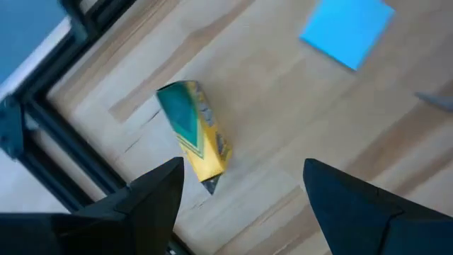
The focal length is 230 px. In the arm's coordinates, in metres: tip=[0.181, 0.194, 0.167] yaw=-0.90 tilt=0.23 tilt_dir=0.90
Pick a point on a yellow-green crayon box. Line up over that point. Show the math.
Yellow-green crayon box: at (205, 145)
Where the gripper would land: (244, 127)
Gap right in the image: about -0.039 m
Gap up in the image: about -0.010 m
Image right, in the arm's axes = (cos(yaw), sin(yaw)) = (cos(-0.90), sin(-0.90)) = (0.622, -0.783)
Image up, in the arm's axes = (-sin(yaw), cos(yaw)) = (0.783, 0.622)
Move = gap right * image right + gap up * image up = -0.039 * (0.622, -0.783) + (-0.010) * (0.783, 0.622) = (-0.032, 0.024) m
Target = tip + move = (0.181, 0.194) + (-0.032, 0.024) = (0.149, 0.218) m
Distance to move = sqrt((-0.032)^2 + 0.024^2) = 0.040 m
Lined up before moving (within 0.02 m)? 0.040 >= 0.02, so no
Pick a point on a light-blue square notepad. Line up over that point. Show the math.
Light-blue square notepad: at (348, 22)
Where the gripper would land: (244, 127)
Gap right in the image: about 0.122 m
Gap up in the image: about 0.124 m
Image right, in the arm's axes = (cos(yaw), sin(yaw)) = (cos(-0.90), sin(-0.90)) = (0.622, -0.783)
Image up, in the arm's axes = (-sin(yaw), cos(yaw)) = (0.783, 0.622)
Move = gap right * image right + gap up * image up = 0.122 * (0.622, -0.783) + 0.124 * (0.783, 0.622) = (0.173, -0.018) m
Target = tip + move = (0.181, 0.194) + (0.173, -0.018) = (0.354, 0.176) m
Distance to move = sqrt(0.173^2 + (-0.018)^2) = 0.174 m
Lined up before moving (within 0.02 m)? 0.174 >= 0.02, so no
